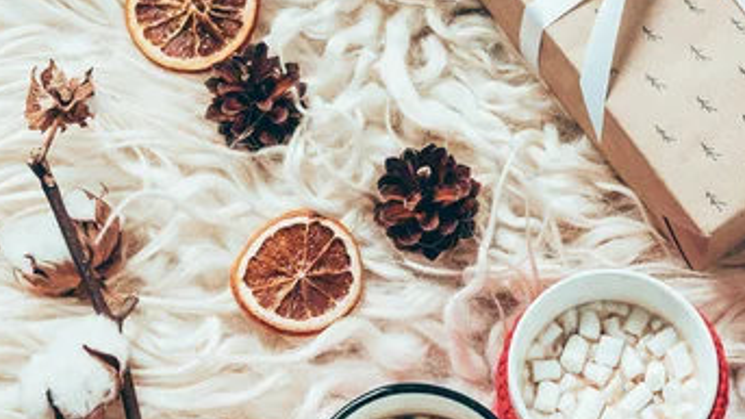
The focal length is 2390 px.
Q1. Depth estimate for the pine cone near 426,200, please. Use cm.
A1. 98.4 cm

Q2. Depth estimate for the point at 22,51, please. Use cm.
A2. 101.8 cm

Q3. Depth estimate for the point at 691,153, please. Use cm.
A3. 95.7 cm

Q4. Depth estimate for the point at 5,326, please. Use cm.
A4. 97.1 cm

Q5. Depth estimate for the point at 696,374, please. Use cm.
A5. 91.8 cm

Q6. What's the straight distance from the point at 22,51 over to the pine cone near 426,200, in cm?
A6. 18.6 cm

